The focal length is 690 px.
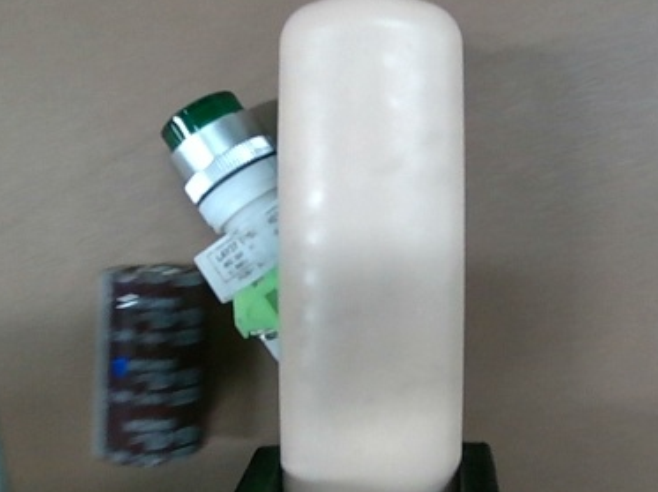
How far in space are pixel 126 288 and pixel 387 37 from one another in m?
0.103

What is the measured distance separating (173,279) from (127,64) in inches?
2.68

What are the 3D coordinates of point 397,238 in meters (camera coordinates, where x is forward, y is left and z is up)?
(0.131, -0.013, 0.001)

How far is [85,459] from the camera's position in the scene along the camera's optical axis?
0.222 meters

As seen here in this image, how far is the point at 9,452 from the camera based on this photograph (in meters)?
0.228

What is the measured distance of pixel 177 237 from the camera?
8.29 inches

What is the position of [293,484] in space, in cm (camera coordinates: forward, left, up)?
(14.1, 0.7, -4.8)

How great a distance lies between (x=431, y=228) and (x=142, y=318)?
0.093 meters

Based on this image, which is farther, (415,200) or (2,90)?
(2,90)

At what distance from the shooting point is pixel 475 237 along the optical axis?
0.612 feet

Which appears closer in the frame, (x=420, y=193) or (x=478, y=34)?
(x=420, y=193)

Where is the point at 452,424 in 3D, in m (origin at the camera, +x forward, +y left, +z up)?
(0.138, -0.025, -0.036)

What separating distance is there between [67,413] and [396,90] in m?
0.155

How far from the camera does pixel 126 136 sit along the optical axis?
212 mm

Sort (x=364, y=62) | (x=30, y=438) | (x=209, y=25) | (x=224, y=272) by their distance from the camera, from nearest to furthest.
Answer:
(x=364, y=62) < (x=224, y=272) < (x=209, y=25) < (x=30, y=438)

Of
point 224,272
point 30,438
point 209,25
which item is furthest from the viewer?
point 30,438

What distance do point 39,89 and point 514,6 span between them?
0.144 metres

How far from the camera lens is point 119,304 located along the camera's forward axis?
0.191m

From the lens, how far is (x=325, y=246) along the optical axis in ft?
0.437

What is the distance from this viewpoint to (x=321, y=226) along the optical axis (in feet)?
0.437

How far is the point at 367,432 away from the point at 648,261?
94 mm

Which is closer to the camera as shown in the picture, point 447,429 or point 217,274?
point 447,429

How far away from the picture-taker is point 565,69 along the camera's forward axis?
0.179 metres
